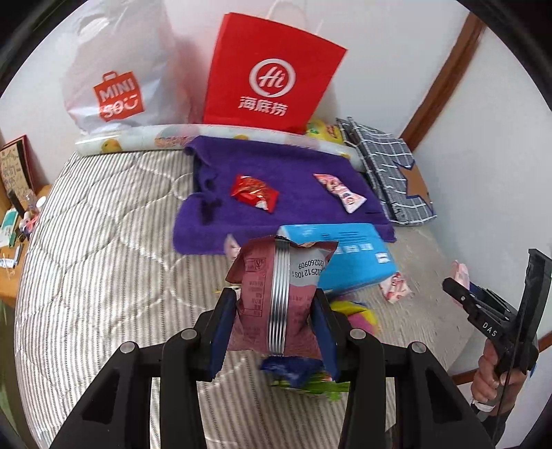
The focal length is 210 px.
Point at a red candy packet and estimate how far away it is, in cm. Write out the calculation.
Pixel: (254, 192)
Opposite edges: (233, 184), (276, 201)
Size in pixels = √((276 − 233)² + (201 − 184)²) = 46 px
Actual size ≈ 6.9 cm
Distance = focal length × actual size / size in pixels = 210 × 6.9 / 46 = 31.5 cm
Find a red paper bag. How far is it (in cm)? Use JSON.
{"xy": [269, 74], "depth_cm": 30.5}
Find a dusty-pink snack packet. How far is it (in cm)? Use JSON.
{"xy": [276, 296], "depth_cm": 9.6}
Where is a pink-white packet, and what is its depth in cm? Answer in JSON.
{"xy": [340, 192], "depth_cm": 36.6}
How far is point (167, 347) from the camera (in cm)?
6.2
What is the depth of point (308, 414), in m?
0.170
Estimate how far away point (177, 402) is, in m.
0.041
